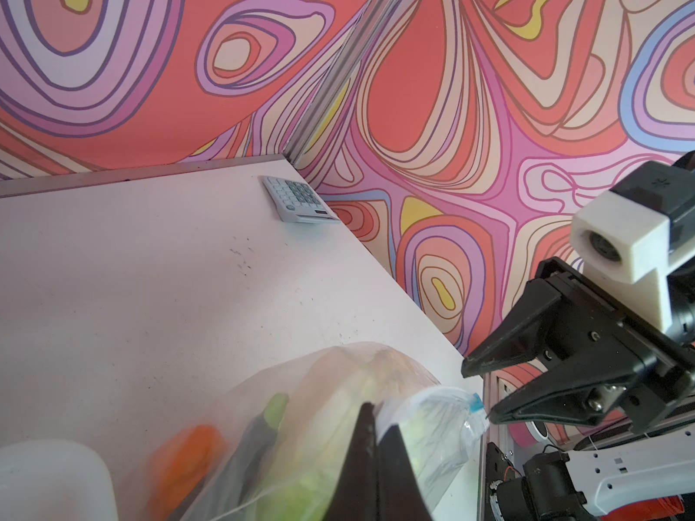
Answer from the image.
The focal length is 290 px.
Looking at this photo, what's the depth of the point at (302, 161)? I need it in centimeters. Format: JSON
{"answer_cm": 79.5}
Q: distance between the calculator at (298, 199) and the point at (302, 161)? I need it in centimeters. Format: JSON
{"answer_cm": 21.7}
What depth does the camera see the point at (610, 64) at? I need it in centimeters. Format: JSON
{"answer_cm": 45.0}
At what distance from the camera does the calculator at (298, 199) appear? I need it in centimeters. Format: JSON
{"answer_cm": 62.1}
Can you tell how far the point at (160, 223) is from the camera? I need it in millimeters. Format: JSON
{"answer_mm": 431}
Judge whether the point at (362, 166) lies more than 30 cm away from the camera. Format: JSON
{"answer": true}
